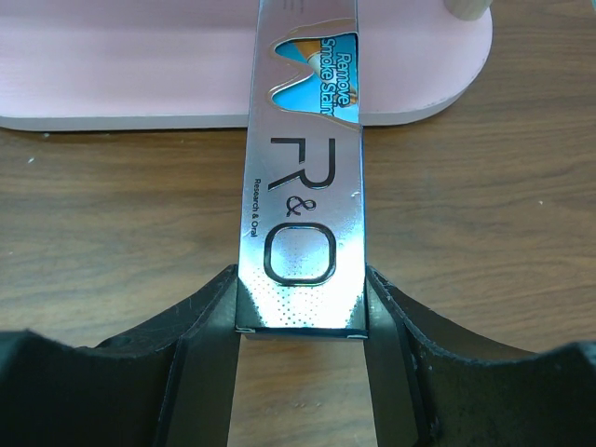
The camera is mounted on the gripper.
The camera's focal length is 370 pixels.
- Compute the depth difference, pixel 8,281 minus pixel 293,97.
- 6.4 centimetres
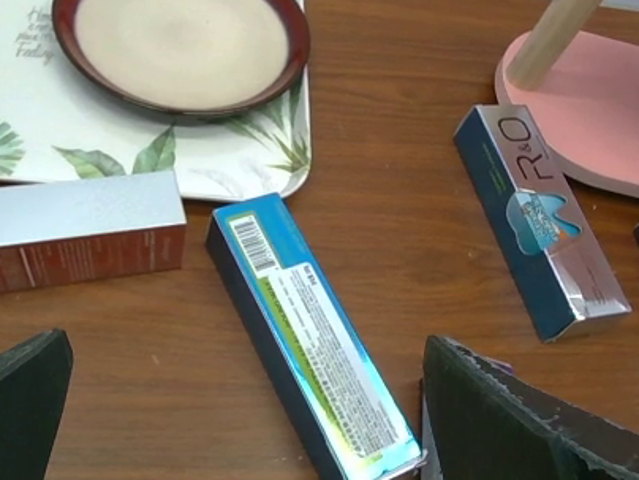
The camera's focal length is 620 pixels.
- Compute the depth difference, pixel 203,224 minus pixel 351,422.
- 8.8 centimetres
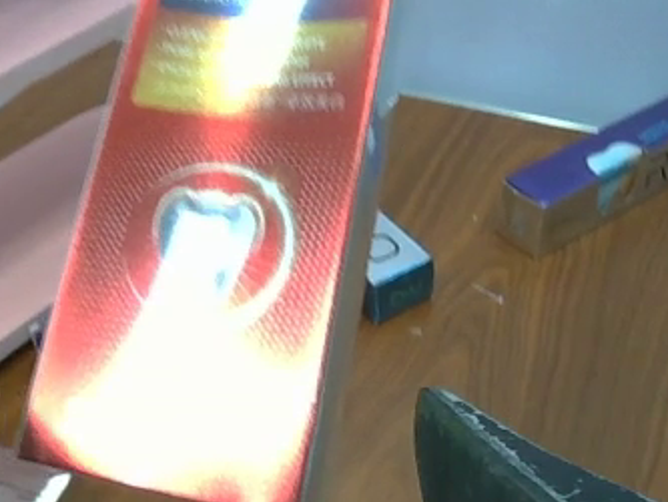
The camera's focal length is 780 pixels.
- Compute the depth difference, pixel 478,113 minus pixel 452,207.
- 10.2 centimetres
